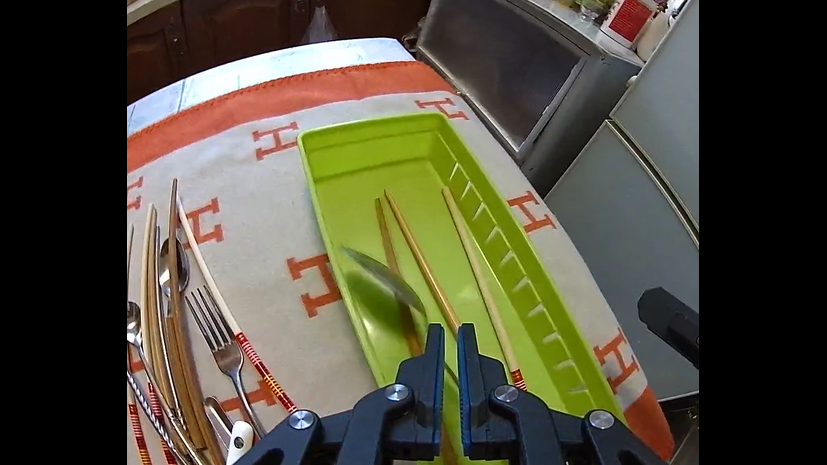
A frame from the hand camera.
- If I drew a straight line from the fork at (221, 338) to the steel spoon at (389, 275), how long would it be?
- 121 mm or so.
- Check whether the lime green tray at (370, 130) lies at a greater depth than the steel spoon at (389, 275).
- Yes.
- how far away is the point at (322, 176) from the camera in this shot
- I'd say 233 mm.
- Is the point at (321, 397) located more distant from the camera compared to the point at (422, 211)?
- No.
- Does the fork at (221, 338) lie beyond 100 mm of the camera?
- Yes.
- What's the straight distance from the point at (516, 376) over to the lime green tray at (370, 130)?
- Roughly 203 mm in a straight line.
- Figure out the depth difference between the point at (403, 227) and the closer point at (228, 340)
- 64 mm, approximately.
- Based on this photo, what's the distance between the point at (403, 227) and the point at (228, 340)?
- 147 mm or so.
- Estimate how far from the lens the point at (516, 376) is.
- Roughly 171 mm.
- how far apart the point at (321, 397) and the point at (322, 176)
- Estimated: 161 mm.
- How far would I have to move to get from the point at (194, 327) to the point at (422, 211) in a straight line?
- About 191 mm, straight-line.
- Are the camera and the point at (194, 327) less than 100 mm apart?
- No.
